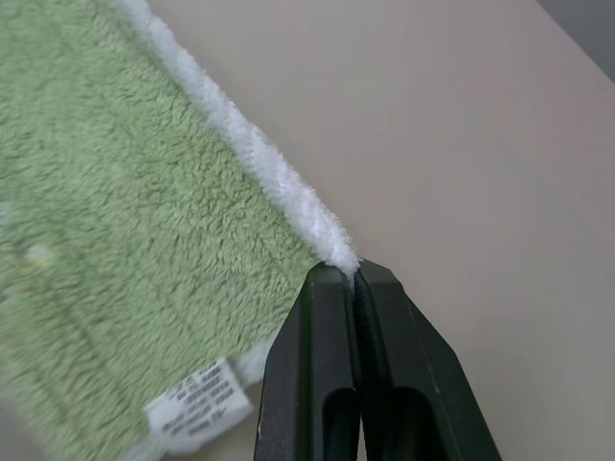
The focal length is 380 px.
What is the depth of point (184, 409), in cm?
9.3
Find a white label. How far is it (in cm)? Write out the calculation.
Pixel: (197, 396)
Edges: (153, 436), (240, 383)
Apparent size = √((240 − 153)² + (436 − 383)²) = 102 px
Actual size ≈ 2.5 cm
Depth = focal length × actual size / apparent size = 380 × 2.5 / 102 = 9.3 cm
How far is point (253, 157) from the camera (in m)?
0.107
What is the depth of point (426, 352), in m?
0.064
